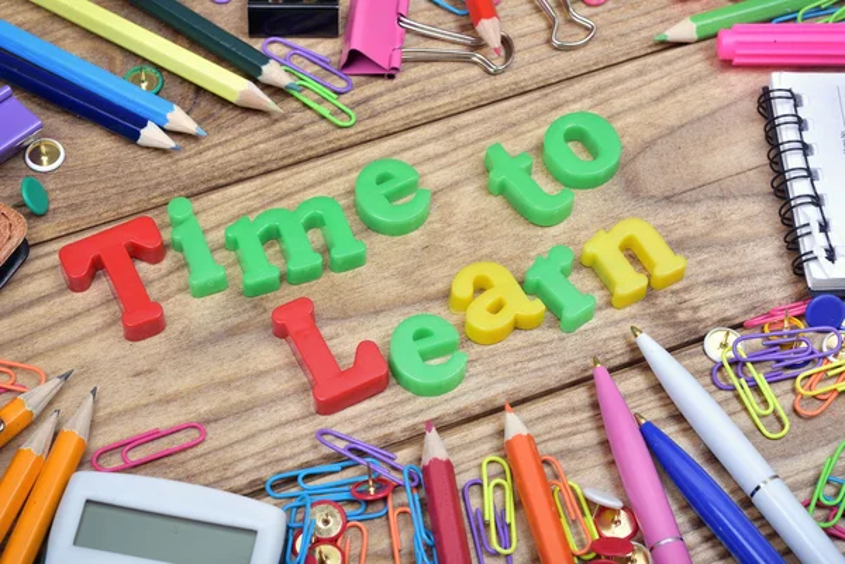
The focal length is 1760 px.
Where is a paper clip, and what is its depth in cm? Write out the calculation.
Location: (147, 440)
Opposite edges: (92, 463), (204, 430)
Apparent size = √((204 - 92)² + (463 - 430)²) = 117 px
Physical size ≈ 2.8 cm
Distance from the camera = focal length × physical size / apparent size = 1760 × 2.8 / 117 = 42.1 cm
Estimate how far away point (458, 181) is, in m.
0.459
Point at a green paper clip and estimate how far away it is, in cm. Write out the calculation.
Location: (321, 95)
Opposite edges: (282, 66), (354, 124)
Apparent size = √((354 - 282)² + (124 - 66)²) = 92 px
Physical size ≈ 2.5 cm
Distance from the camera = focal length × physical size / apparent size = 1760 × 2.5 / 92 = 47.8 cm
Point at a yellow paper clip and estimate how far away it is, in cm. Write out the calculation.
Location: (507, 504)
Opposite edges: (493, 457), (506, 554)
Apparent size = √((506 - 493)² + (554 - 457)²) = 98 px
Physical size ≈ 2.3 cm
Distance from the camera = focal length × physical size / apparent size = 1760 × 2.3 / 98 = 41.3 cm
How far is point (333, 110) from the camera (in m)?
0.468
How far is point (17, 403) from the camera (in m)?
0.413
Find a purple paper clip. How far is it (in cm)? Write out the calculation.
Location: (368, 453)
Opposite edges: (317, 430), (418, 481)
Apparent size = √((418 - 317)² + (481 - 430)²) = 113 px
Physical size ≈ 2.7 cm
Distance from the camera = focal length × physical size / apparent size = 1760 × 2.7 / 113 = 42.1 cm
